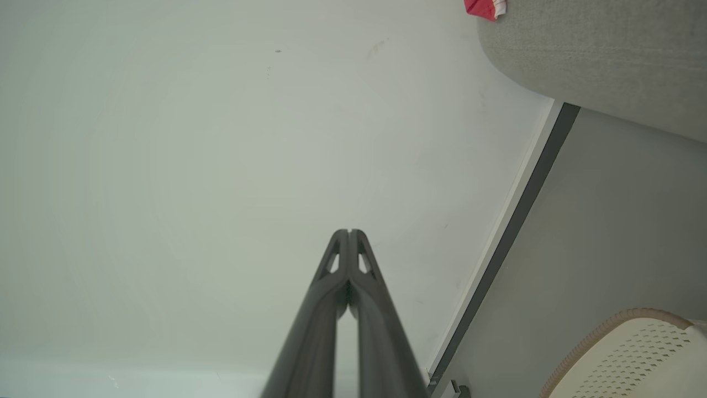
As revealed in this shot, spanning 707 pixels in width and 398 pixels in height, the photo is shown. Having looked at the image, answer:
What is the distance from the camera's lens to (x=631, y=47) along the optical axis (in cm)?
15.0

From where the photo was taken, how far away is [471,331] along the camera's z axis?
868 millimetres

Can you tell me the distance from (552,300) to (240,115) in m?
0.751

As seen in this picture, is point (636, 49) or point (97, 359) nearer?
point (636, 49)

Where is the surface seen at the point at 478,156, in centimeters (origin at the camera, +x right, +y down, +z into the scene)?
(26.6, -13.4, 55.8)

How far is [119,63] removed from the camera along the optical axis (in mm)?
441

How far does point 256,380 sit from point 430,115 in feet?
3.274

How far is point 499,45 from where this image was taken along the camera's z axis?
285 millimetres

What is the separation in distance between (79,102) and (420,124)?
63.6 cm

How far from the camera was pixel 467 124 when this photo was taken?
0.523m

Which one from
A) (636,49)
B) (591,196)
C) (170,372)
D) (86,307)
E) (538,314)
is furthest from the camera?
(170,372)

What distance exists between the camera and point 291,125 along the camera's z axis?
0.513m

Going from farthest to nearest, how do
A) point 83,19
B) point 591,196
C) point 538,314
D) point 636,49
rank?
point 538,314 > point 591,196 > point 83,19 > point 636,49

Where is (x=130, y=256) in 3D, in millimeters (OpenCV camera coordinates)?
(-546, 88, 645)

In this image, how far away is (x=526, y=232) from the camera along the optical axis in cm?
66.3

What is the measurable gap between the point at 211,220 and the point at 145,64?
0.318 meters

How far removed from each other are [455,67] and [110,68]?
607 mm

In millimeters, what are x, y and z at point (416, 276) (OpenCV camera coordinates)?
(174, 149, 720)

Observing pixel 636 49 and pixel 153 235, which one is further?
pixel 153 235

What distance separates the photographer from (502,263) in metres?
0.746

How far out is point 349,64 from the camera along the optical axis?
46.4cm

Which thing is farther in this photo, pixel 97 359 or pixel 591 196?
pixel 97 359

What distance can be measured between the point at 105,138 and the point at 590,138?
94.8 centimetres
